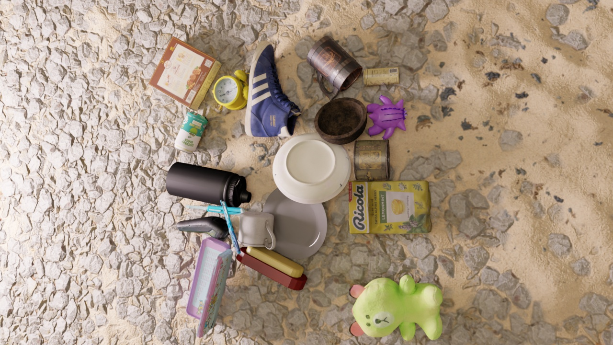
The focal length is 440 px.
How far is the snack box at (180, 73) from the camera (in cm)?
113.9
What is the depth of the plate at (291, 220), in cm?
103.5
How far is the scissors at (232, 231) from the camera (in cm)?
100.5
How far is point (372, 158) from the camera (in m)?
0.938
